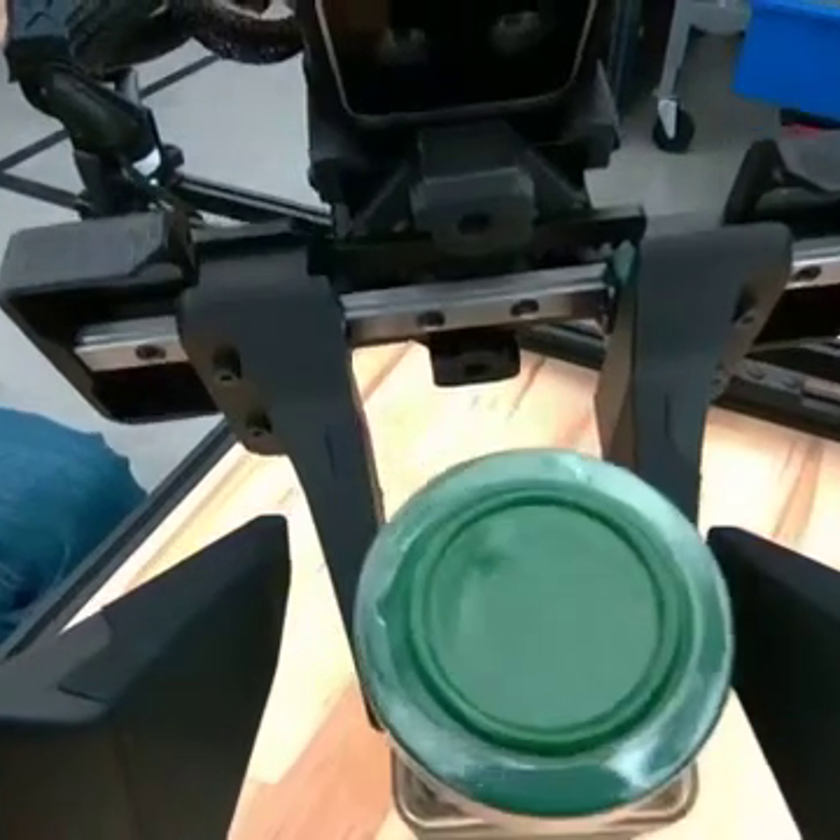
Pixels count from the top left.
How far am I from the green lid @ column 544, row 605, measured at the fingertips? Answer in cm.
2.3 centimetres away.
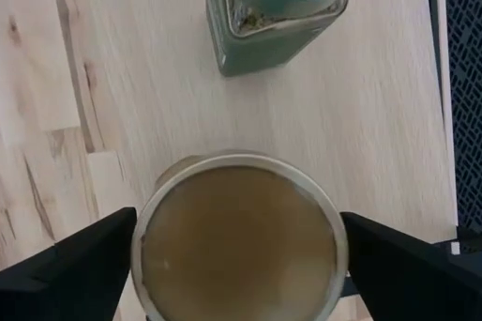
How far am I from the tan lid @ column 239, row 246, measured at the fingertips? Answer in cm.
2.5 centimetres away.
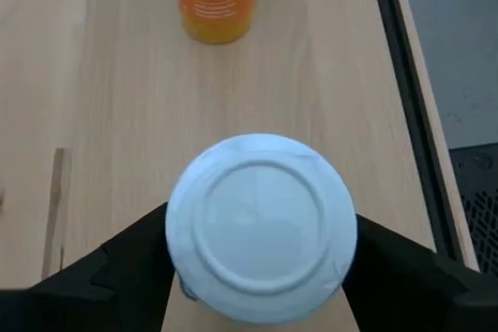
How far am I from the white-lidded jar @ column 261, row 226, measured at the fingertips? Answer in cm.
3.0 centimetres away.
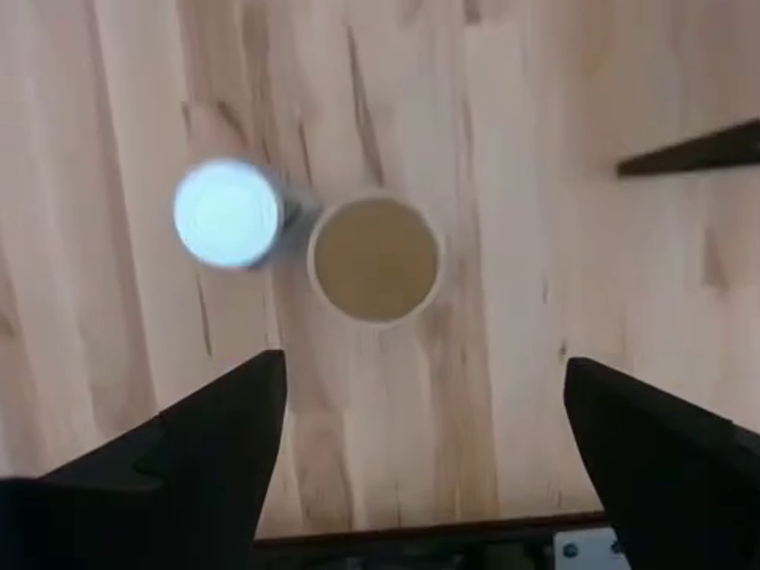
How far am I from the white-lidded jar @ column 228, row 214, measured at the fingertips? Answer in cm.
14.1 centimetres away.
